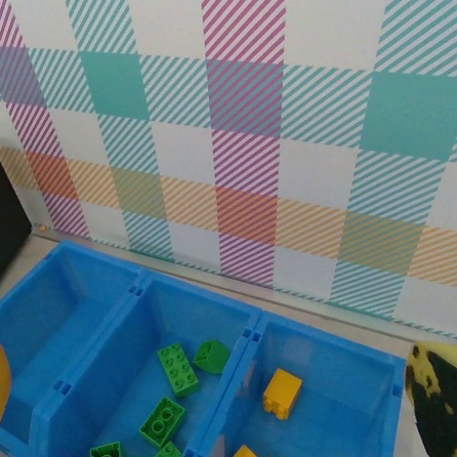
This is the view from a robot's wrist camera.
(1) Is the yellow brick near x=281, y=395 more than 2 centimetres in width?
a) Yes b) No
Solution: a
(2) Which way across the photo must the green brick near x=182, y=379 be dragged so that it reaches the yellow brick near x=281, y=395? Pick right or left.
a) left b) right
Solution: b
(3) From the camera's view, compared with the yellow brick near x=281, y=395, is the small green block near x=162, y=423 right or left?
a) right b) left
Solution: b
